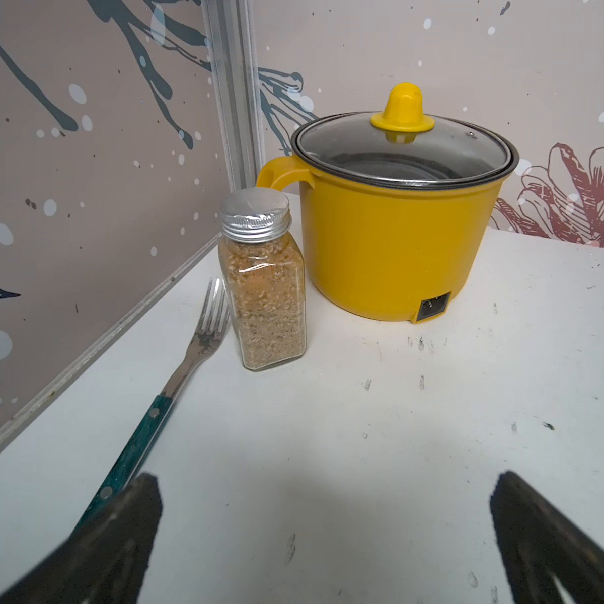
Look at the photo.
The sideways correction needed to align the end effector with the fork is 3.9 inches left.
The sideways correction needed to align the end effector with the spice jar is 1.5 inches left.
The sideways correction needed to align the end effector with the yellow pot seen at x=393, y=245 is 1.9 inches right.
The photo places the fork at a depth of 10.8 inches.
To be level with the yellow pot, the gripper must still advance 6.5 inches.
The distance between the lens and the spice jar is 8.2 inches.
